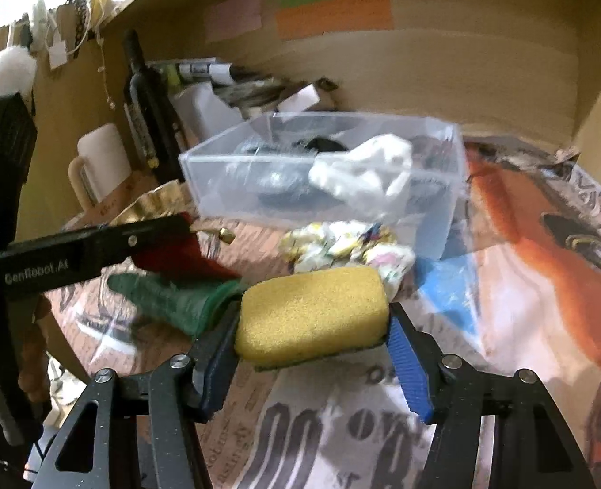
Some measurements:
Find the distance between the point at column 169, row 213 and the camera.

~16.4 centimeters

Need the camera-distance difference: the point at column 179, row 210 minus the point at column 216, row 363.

~9.2 centimeters

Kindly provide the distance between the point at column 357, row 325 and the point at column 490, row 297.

~11.2 centimeters

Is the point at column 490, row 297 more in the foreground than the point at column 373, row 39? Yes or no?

Yes

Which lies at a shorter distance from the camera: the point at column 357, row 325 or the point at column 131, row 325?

The point at column 357, row 325

